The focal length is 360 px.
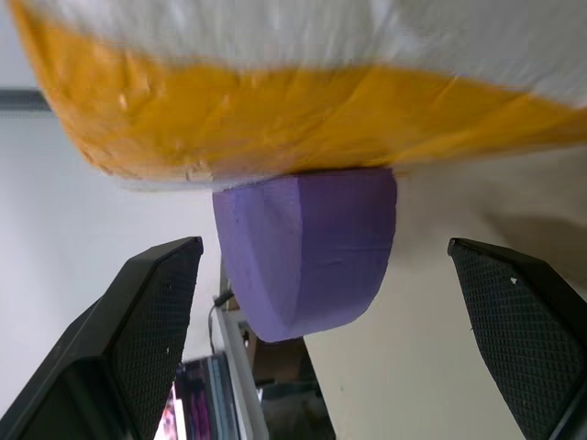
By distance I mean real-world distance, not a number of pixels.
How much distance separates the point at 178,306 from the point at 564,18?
0.087 m

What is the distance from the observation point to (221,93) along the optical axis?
0.058 m

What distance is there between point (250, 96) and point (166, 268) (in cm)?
4.0

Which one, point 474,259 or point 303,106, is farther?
point 474,259

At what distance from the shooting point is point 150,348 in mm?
69

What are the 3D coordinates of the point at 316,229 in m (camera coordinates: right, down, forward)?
(0.006, 0.002, 0.085)

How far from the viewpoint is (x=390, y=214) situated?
9.5 cm

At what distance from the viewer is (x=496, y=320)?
0.080 m

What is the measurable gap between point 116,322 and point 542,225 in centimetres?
10.8

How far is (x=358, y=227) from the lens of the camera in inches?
3.52

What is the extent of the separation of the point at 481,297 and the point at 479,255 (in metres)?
0.010

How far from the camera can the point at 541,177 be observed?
0.315 ft

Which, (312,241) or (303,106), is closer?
(303,106)

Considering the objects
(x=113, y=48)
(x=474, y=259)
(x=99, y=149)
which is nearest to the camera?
(x=113, y=48)

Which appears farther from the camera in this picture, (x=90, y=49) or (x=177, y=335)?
(x=177, y=335)

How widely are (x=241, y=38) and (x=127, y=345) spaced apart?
0.172 ft

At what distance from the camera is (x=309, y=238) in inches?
3.39

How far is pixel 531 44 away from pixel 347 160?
3.8 cm

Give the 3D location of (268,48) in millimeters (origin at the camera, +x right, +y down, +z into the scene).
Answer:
(-3, -23, 49)

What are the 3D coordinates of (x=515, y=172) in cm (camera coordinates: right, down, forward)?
(6.4, -1.4, 10.2)

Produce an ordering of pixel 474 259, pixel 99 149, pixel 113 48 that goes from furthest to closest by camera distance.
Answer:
pixel 474 259, pixel 99 149, pixel 113 48

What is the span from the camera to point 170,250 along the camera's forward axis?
8.3 centimetres

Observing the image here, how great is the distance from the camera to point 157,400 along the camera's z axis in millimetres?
71
